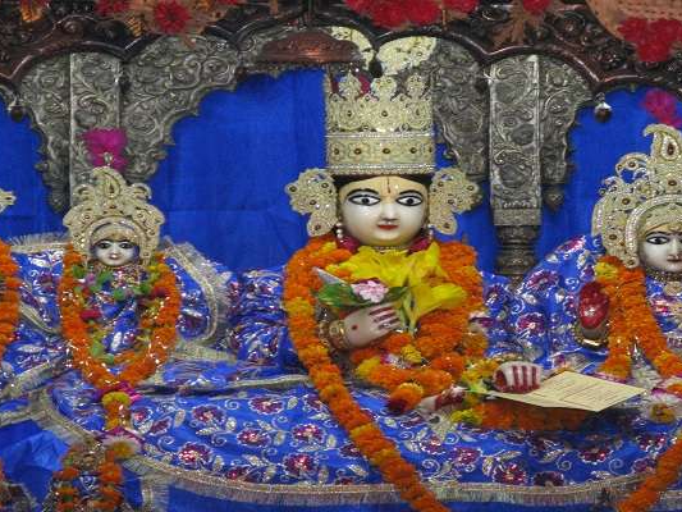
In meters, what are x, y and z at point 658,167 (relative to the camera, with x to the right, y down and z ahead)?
(1.27, -0.36, 9.55)

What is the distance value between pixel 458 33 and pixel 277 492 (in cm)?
188

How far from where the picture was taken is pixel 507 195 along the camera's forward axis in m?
10.5

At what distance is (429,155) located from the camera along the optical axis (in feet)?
31.8

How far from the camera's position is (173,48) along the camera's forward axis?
10.5 metres

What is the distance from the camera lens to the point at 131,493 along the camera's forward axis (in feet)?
29.4

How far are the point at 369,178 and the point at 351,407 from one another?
1066 mm

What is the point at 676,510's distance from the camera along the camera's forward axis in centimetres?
900

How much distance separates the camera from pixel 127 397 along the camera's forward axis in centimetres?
924

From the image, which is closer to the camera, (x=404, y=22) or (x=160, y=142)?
(x=404, y=22)

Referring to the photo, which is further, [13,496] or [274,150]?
[274,150]

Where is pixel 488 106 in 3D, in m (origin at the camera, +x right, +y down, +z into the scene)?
(0.66, -0.66, 10.59)

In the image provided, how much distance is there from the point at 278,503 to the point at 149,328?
3.94 feet

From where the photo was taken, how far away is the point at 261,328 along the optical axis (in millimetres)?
9786

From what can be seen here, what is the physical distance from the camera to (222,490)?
898cm

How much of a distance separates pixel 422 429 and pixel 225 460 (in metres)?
0.76

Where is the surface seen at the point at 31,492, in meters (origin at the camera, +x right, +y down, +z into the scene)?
(-1.18, 0.90, 9.03)

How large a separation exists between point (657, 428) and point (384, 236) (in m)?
1.38

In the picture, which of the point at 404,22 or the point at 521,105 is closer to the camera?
the point at 404,22

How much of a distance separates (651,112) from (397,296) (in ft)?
4.56

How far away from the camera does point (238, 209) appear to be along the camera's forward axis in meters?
10.6
